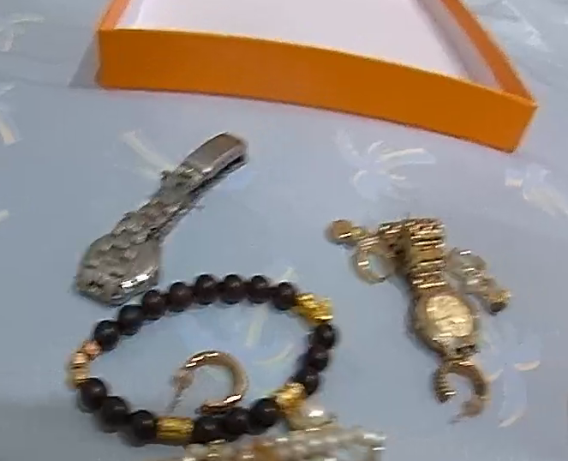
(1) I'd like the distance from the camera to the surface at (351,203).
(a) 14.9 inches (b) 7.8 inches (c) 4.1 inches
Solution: b
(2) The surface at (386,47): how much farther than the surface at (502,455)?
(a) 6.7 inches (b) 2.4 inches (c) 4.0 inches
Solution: a
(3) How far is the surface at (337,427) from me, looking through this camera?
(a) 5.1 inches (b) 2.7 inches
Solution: a
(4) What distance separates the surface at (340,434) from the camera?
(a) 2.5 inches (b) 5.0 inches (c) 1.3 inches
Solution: b
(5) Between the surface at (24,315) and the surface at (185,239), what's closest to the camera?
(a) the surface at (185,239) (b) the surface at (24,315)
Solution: b
